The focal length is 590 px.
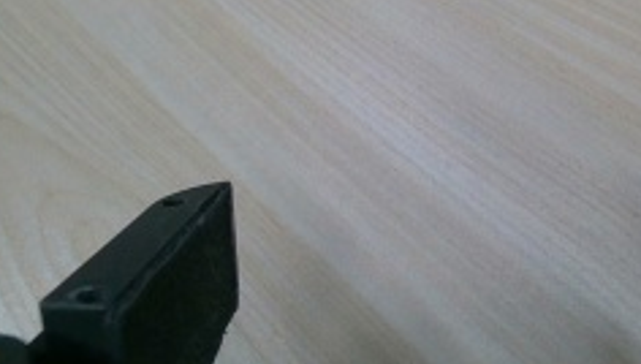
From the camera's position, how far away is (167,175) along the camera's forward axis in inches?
6.09

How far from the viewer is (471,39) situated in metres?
0.155

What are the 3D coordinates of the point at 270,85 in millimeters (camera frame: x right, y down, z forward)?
(-13, -26, 162)

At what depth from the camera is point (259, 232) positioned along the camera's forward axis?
0.142 meters

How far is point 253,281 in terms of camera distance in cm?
13.6

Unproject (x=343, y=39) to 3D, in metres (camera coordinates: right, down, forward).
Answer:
(0.007, -0.040, 0.165)

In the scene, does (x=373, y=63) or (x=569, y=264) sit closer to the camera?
(x=569, y=264)

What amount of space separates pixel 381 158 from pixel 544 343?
0.186ft

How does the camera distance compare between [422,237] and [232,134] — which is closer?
[422,237]

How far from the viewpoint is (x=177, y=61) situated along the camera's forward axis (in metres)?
0.173

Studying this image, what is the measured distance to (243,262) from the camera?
0.456 feet

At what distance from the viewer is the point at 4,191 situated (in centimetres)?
16.3

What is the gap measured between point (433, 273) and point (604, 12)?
0.286ft

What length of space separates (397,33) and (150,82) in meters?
0.070

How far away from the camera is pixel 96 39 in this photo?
18.4 cm

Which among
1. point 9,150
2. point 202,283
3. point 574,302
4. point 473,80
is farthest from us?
point 9,150

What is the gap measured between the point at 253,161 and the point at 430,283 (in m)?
0.054

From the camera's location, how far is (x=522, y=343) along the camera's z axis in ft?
0.382

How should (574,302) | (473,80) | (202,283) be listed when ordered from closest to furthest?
1. (202,283)
2. (574,302)
3. (473,80)

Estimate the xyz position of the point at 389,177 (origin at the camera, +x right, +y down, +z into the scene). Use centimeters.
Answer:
(1.7, -0.1, 14.1)

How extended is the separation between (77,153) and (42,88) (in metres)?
0.028

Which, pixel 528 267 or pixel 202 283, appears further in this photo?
pixel 528 267

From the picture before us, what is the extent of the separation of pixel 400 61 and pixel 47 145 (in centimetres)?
9.7
